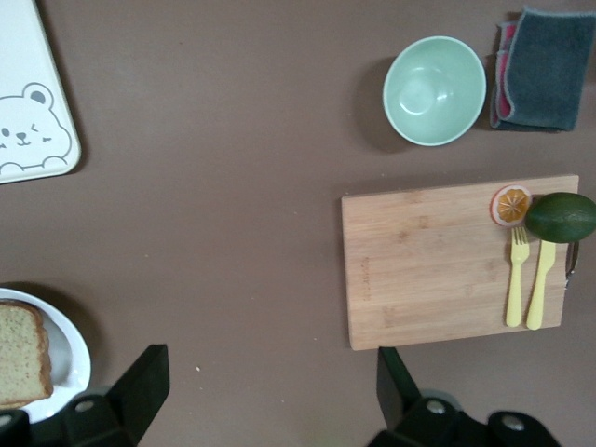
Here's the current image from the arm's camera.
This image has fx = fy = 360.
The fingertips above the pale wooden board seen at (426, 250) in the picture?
no
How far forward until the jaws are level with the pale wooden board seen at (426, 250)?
34.0 cm
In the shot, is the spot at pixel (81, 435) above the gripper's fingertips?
no
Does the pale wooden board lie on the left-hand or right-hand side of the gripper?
right
